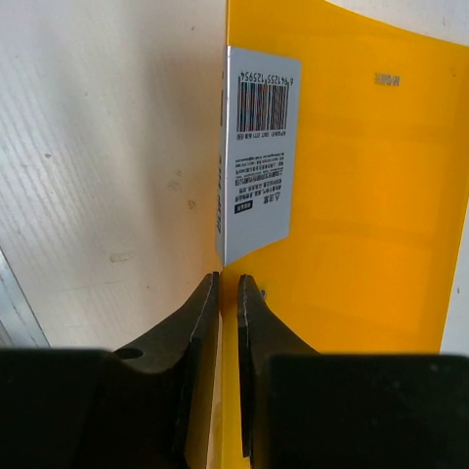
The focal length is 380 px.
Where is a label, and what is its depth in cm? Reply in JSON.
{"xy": [260, 87], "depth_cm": 12.6}
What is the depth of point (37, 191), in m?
0.20
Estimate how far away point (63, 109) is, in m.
0.20
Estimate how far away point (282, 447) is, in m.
0.03
